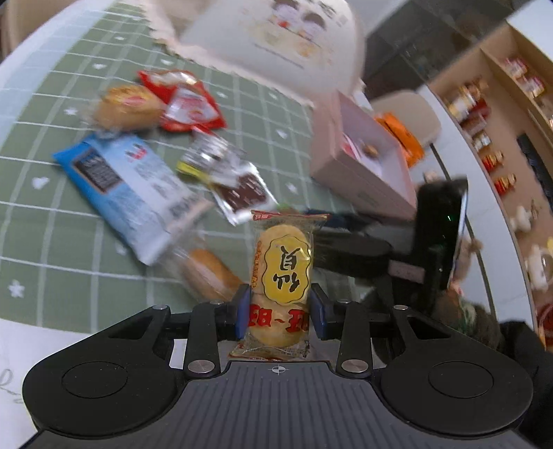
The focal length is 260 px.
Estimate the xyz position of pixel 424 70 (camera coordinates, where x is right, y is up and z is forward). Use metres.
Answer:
(0.911, 0.958, 1.213)

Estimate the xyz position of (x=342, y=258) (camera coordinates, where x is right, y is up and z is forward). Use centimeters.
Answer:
(4.6, -2.3, 17.6)

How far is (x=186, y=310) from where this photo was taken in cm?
19.2

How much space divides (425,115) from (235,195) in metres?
1.329

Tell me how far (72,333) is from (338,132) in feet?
1.234

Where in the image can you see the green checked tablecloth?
(50, 221)

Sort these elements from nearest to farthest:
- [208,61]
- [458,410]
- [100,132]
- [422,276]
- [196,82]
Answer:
[458,410] < [422,276] < [100,132] < [196,82] < [208,61]

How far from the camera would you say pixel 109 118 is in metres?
0.185

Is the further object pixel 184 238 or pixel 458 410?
pixel 184 238

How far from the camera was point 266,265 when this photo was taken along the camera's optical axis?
12.9 centimetres

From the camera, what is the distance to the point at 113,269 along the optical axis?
17.1 centimetres

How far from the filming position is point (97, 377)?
4.7 cm

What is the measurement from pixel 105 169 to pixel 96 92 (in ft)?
0.434

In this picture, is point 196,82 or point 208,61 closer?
point 196,82

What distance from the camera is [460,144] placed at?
1013mm

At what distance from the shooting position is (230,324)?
0.090 metres

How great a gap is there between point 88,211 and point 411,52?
1.896 meters

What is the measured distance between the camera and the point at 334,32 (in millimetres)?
403

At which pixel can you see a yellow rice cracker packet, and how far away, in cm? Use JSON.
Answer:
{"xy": [283, 269], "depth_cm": 12.7}
